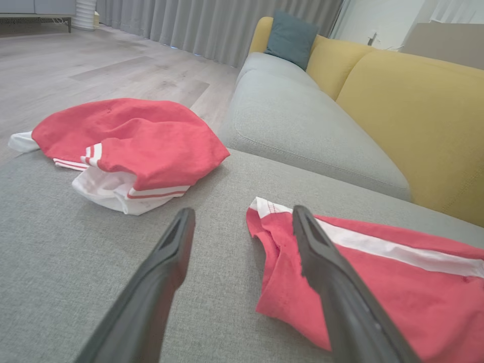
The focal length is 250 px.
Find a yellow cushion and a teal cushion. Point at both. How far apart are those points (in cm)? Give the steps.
Yellow cushion: pixel (466, 124), depth ≈ 62.5 cm
Teal cushion: pixel (293, 34), depth ≈ 241.4 cm
Offset in the image plane ≈ 139.0 cm
Depth offset = 241.4 - 62.5 = 178.9 cm
Straight-line distance = sqrt(offset in the image plane^2 + depth offset^2) = sqrt(139.0^2 + 178.9^2) = 226.6 cm
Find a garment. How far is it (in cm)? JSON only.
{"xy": [142, 145], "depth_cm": 25.0}
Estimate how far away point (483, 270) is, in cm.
26.3
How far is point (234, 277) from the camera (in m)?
0.22
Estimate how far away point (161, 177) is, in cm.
22.0
